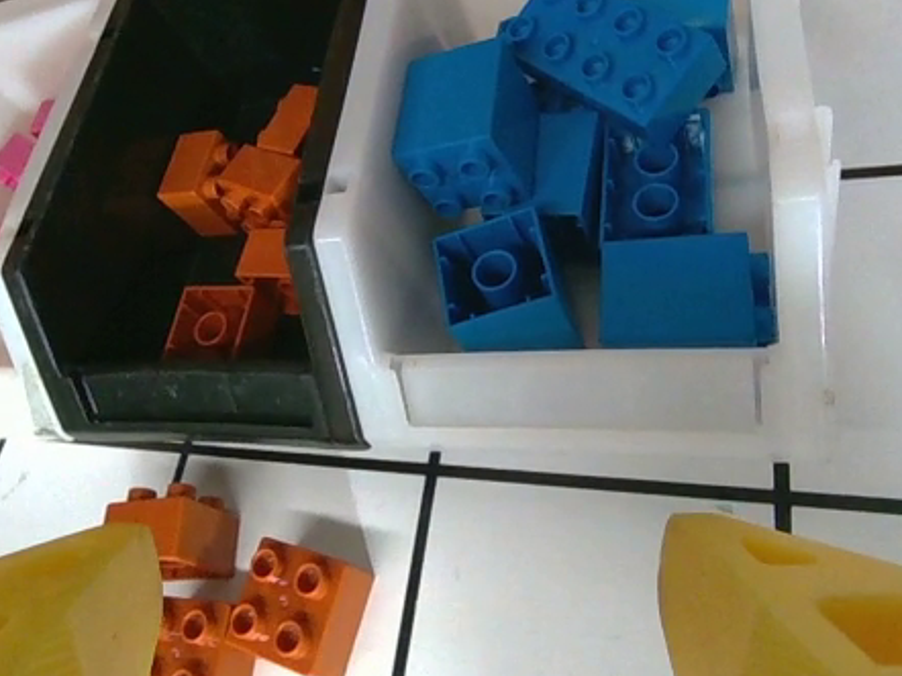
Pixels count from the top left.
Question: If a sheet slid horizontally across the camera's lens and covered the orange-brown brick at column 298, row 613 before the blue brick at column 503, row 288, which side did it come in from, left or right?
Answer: Left

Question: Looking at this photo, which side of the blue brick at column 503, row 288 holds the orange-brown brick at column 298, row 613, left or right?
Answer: Left

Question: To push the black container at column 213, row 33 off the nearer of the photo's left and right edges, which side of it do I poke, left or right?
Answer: Right

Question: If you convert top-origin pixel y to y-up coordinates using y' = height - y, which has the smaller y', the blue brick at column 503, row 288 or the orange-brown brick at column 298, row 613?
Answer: The orange-brown brick

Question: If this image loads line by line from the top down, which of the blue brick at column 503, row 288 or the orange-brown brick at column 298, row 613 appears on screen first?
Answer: The blue brick

